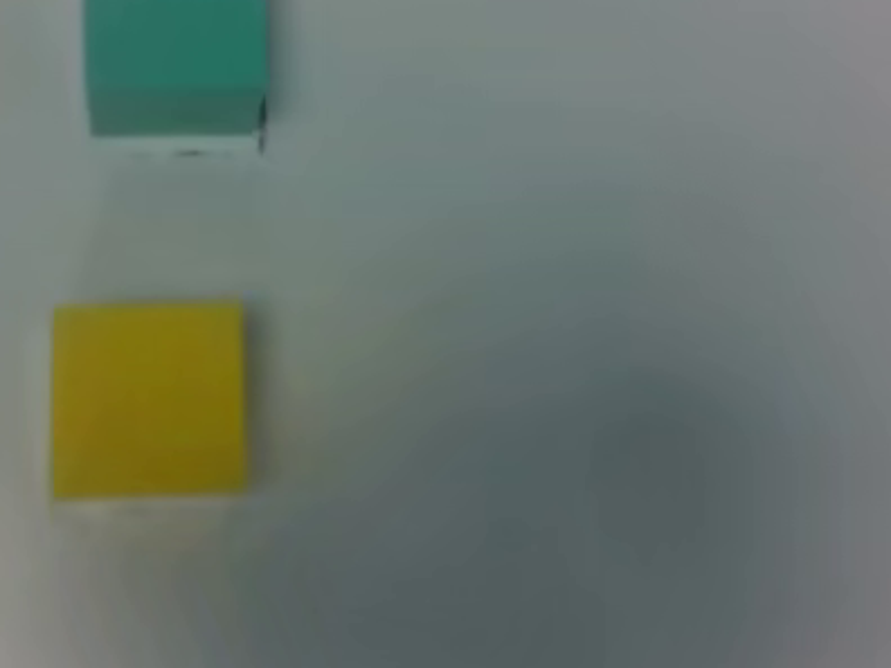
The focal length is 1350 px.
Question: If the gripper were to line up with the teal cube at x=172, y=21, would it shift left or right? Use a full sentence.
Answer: To line up with the teal cube at x=172, y=21, the gripper must shift left.

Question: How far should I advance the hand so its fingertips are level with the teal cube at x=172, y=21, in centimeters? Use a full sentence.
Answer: In the gripper's forward direction, the gap from the tips to the teal cube at x=172, y=21 measures 20.0 cm.

